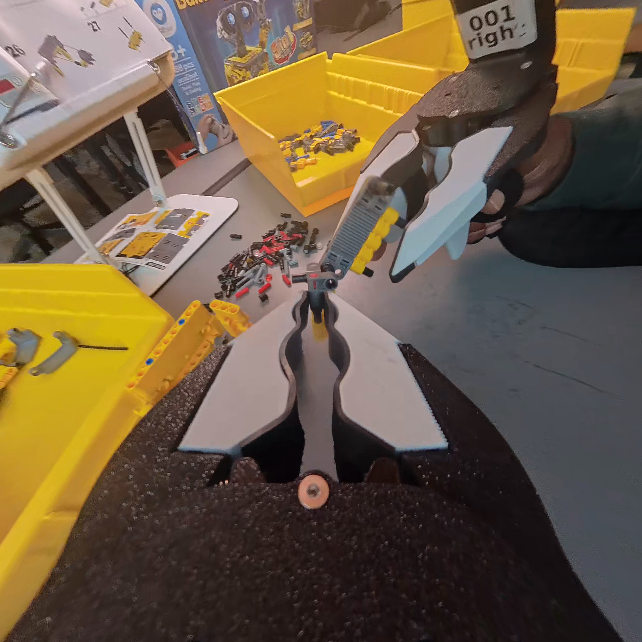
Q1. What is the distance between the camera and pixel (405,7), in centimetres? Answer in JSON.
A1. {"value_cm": 53.9}

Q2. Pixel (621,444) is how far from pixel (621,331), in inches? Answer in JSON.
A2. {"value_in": 3.5}

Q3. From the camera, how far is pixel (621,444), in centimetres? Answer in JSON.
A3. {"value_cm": 16.0}

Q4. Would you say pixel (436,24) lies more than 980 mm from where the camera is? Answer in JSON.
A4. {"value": false}

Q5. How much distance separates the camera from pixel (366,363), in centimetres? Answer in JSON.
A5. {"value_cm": 8.9}

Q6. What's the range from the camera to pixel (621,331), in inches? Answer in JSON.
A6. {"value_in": 7.8}

